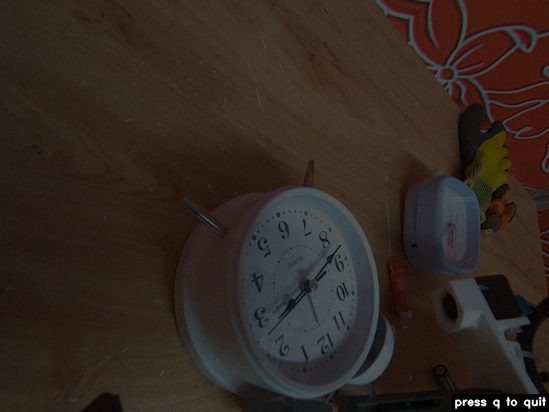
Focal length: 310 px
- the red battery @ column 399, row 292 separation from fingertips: 21.6 cm
